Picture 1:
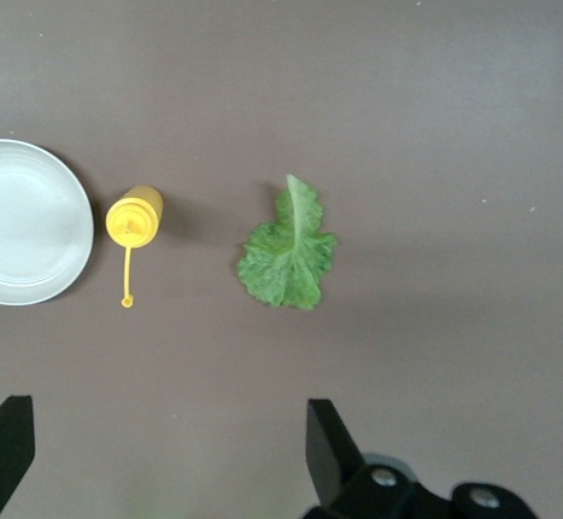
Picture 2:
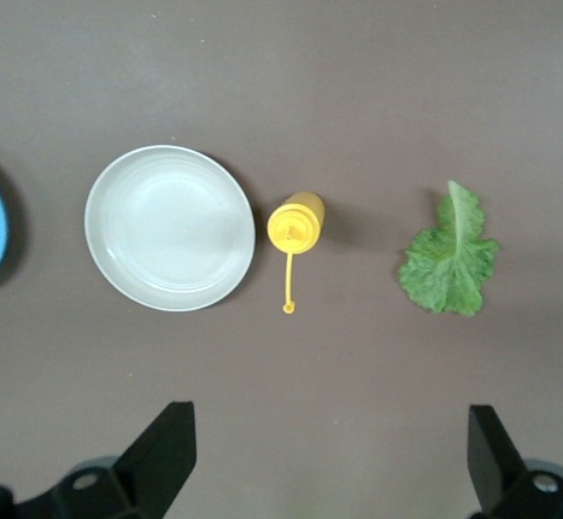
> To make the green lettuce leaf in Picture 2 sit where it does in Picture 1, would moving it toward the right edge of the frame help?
No
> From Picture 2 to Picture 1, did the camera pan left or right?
Right
